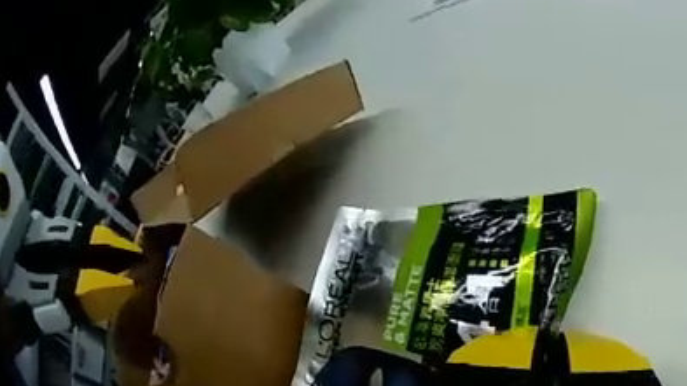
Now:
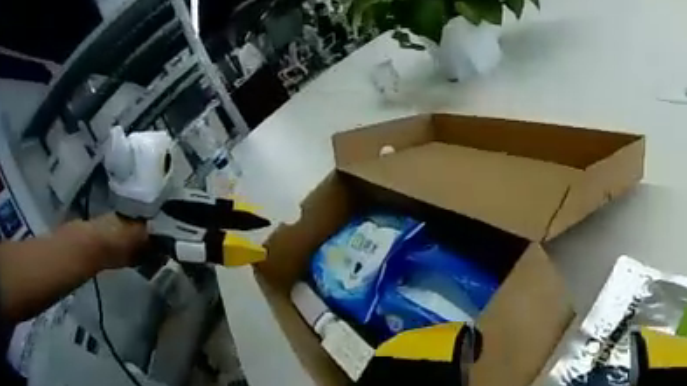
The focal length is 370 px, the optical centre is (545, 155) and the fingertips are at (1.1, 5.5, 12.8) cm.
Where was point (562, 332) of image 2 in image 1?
[301, 321]
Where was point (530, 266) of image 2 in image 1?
[190, 256]
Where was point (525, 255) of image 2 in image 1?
[177, 246]
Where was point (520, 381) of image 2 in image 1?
out of view
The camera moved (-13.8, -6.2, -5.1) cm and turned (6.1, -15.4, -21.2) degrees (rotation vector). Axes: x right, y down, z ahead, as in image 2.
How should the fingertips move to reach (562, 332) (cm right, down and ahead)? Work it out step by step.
Same point in image 1: (301, 321)
Lens distortion: too large to triangulate
Depth ≈ 24.4 cm
Right of the camera ≈ 1.2 cm
Down from the camera ≈ 12.7 cm
From the fingertips = (right, down, depth) - fingertips = (1.2, 12.7, 24.4) - (1.1, 5.5, 12.8) = (0.1, 7.2, 11.6) cm
Between the fingers? no
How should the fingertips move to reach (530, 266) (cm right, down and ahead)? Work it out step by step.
Same point in image 1: (190, 256)
Lens distortion: too large to triangulate
Depth ≈ 20.2 cm
Right of the camera = (x - centre x) · depth / focal length = (530 - 545) · 20.2 / 370 = -0.8 cm
Down from the camera = (y - centre y) · depth / focal length = (266 - 155) · 20.2 / 370 = 6.1 cm
From the fingertips = (right, down, depth) - fingertips = (-0.8, 6.1, 20.2) - (1.1, 5.5, 12.8) = (-1.9, 0.6, 7.4) cm
Between the fingers? no
